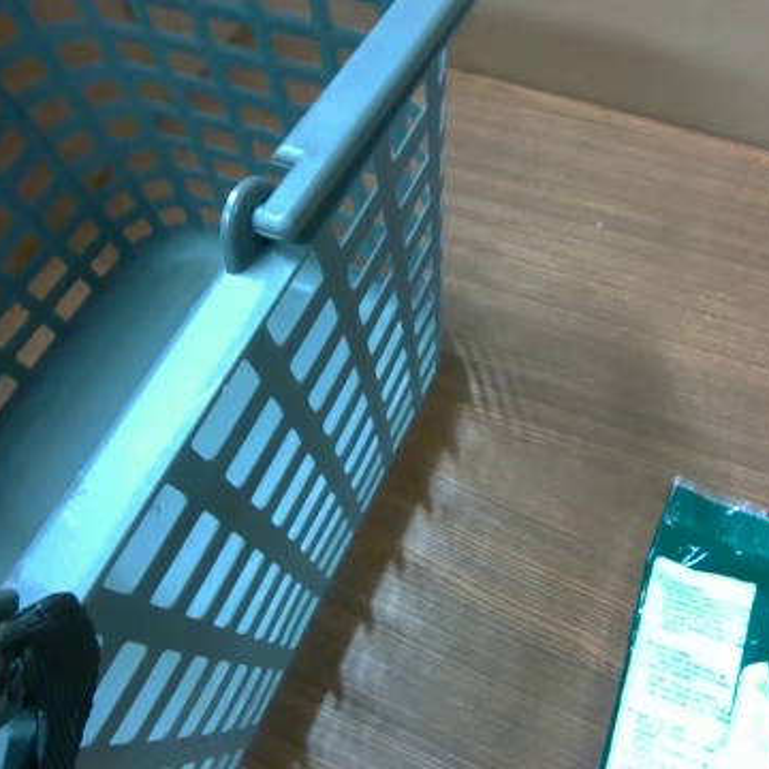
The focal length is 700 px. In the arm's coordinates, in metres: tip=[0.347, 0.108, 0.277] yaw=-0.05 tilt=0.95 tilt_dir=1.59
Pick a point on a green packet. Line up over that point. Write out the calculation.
Green packet: at (748, 569)
Where the gripper would land: (511, 724)
Gap right in the image ≈ 0.126 m
Gap up in the image ≈ 0.071 m
Image right, in the arm's axes = (cos(yaw), sin(yaw)) = (cos(-0.05), sin(-0.05)) = (0.999, -0.050)
Image up, in the arm's axes = (-sin(yaw), cos(yaw)) = (0.050, 0.999)
Move = gap right × image right + gap up × image up = 0.126 × (0.999, -0.050) + 0.071 × (0.050, 0.999) = (0.129, 0.065) m
Target = tip + move = (0.347, 0.108) + (0.129, 0.065) = (0.476, 0.173) m
Distance to move = √(0.129² + 0.065²) = 0.144 m
Already lined up (within 0.02 m)? 0.144 ≥ 0.02, so no
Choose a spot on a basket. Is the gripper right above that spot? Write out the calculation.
Basket: at (107, 206)
Where the gripper would land: (511, 724)
Gap right in the image ≈ -0.245 m
Gap up in the image ≈ 0.292 m
Image right, in the arm's axes = (cos(yaw), sin(yaw)) = (cos(-0.05), sin(-0.05)) = (0.999, -0.050)
Image up, in the arm's axes = (-sin(yaw), cos(yaw)) = (0.050, 0.999)
Move = gap right × image right + gap up × image up = -0.245 × (0.999, -0.050) + 0.292 × (0.050, 0.999) = (-0.230, 0.304) m
Target = tip + move = (0.347, 0.108) + (-0.230, 0.304) = (0.117, 0.412) m
Distance to move = √((-0.230)² + 0.304²) = 0.381 m
Lined up (within 0.02 m)? 0.381 ≥ 0.02, so no
